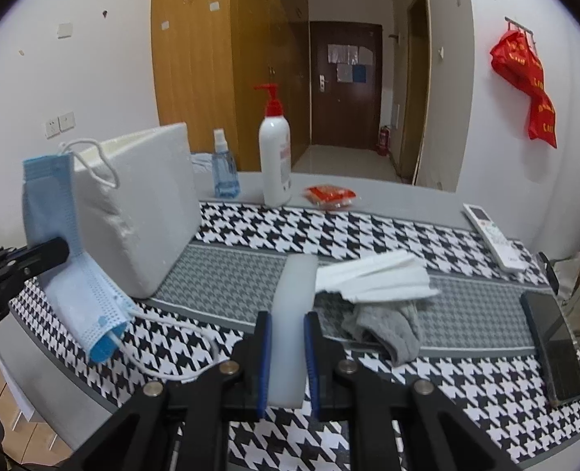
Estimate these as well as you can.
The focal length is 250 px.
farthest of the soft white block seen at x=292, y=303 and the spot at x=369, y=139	spot at x=369, y=139
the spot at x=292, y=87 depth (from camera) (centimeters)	239.2
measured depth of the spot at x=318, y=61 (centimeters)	300.8
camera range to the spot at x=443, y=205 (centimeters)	42.4
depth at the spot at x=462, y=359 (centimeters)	17.1
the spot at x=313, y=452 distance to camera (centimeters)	12.3
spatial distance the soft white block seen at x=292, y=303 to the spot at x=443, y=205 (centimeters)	43.0
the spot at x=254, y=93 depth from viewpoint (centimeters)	152.0
